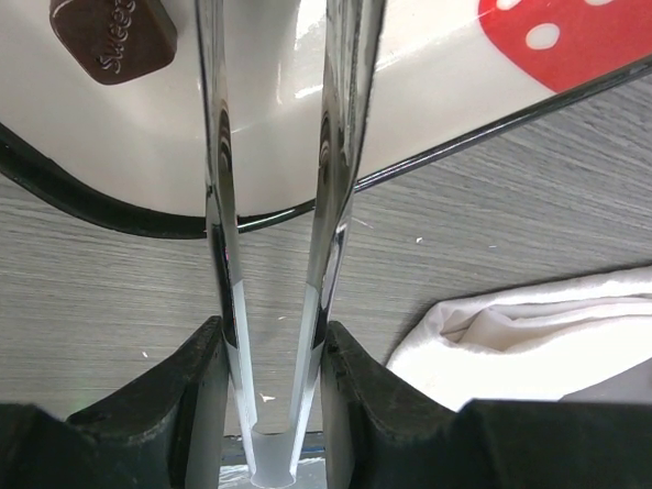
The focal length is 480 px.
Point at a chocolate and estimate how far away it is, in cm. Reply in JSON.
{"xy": [115, 33], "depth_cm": 8.3}
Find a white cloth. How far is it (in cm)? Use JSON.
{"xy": [527, 343], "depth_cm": 23.3}
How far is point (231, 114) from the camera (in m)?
0.11
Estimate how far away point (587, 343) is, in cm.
25.5
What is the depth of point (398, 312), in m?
0.24
